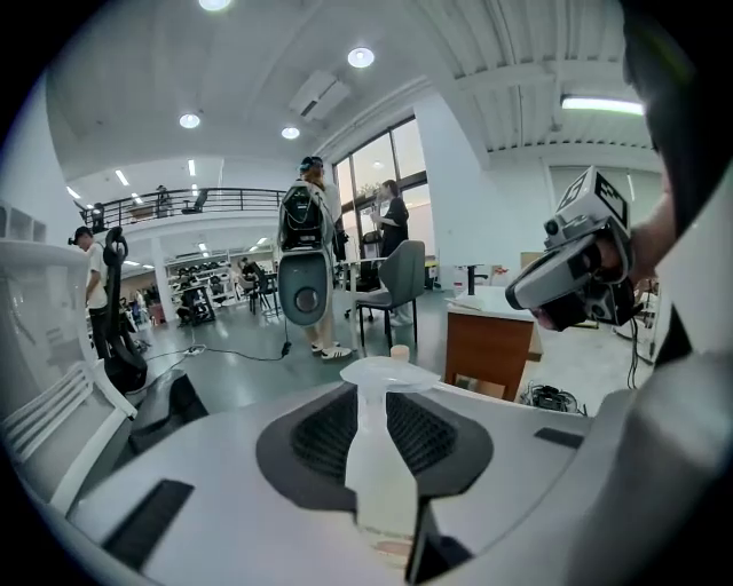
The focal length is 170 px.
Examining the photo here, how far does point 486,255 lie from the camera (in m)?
2.958

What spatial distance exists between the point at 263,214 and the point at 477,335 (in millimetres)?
6321

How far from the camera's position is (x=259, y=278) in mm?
2681

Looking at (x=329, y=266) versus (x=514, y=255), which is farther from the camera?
(x=514, y=255)

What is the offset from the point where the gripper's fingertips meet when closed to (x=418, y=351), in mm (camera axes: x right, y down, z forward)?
(395, 412, 1253)

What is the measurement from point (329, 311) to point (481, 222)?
3321mm

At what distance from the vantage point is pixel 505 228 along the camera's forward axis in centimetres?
258.5

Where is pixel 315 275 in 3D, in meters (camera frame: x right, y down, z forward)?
(-0.336, -0.127, 1.046)

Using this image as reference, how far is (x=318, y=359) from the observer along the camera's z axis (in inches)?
51.87

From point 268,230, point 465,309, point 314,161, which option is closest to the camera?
point 465,309

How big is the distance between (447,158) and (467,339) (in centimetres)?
388.3

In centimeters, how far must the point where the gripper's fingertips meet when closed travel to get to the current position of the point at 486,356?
85.3

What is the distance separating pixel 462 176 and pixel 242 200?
611.5 centimetres

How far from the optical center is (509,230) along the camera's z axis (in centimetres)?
255.4

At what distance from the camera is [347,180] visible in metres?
5.143

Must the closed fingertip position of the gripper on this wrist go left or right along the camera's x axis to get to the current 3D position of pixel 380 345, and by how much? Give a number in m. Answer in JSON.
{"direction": "right", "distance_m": 0.093}

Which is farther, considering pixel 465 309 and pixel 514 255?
pixel 514 255

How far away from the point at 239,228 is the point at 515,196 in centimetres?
717.3

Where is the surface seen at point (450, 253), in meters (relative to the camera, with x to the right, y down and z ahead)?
(1.720, -0.897, 3.436)

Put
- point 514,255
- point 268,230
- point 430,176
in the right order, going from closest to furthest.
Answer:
1. point 514,255
2. point 430,176
3. point 268,230

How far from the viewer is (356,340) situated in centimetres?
142.9

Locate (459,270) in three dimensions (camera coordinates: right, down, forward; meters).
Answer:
(1.544, -0.429, 2.761)

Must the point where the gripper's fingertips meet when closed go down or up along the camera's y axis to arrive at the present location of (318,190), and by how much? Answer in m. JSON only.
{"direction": "up", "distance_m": 0.724}

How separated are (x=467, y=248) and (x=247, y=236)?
6403 mm

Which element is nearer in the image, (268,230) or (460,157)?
(460,157)

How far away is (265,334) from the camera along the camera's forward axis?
1.921 metres

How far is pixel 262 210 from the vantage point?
4772 millimetres
